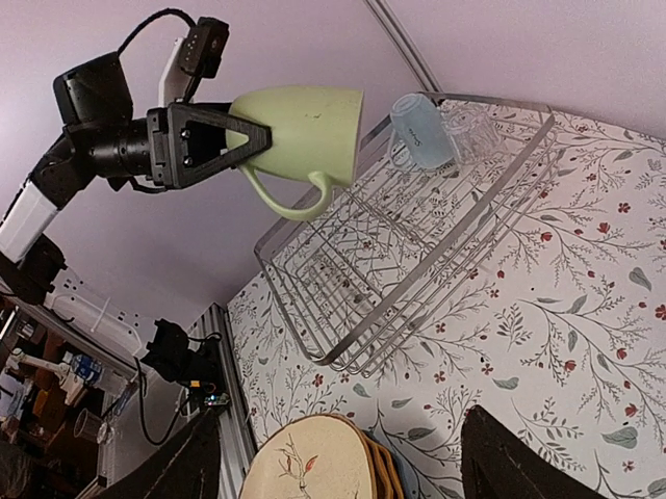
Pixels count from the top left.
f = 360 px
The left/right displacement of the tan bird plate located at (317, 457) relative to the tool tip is 1.8 centimetres left.
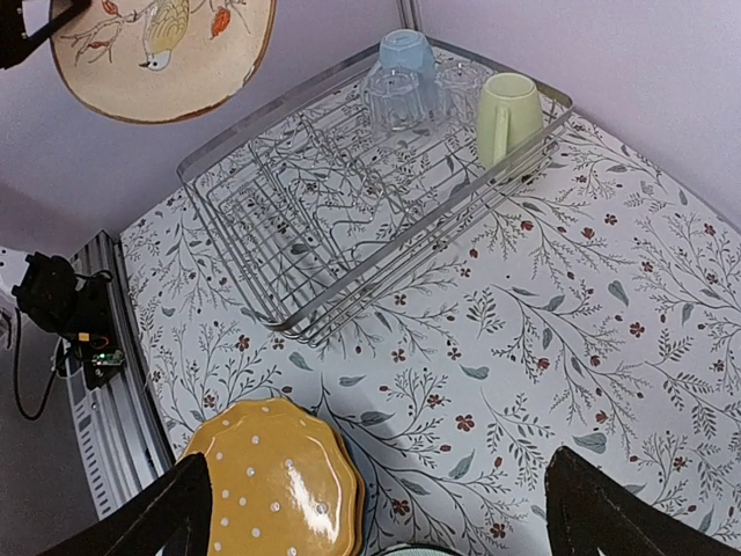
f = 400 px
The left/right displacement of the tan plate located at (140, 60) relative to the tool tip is 19.2 centimetres left.
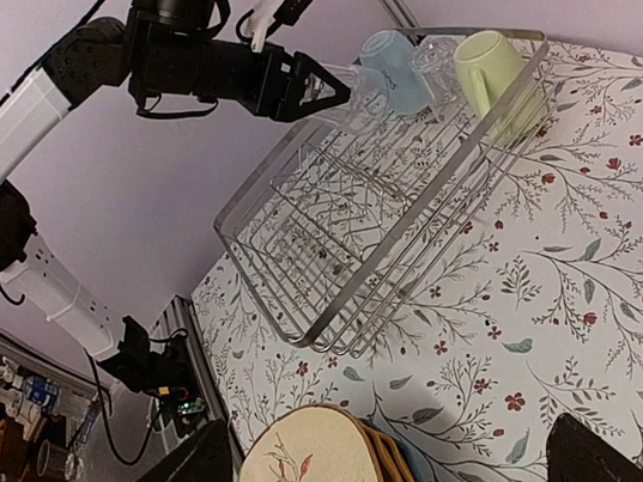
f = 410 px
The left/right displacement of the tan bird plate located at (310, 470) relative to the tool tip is 6.4 centimetres left.
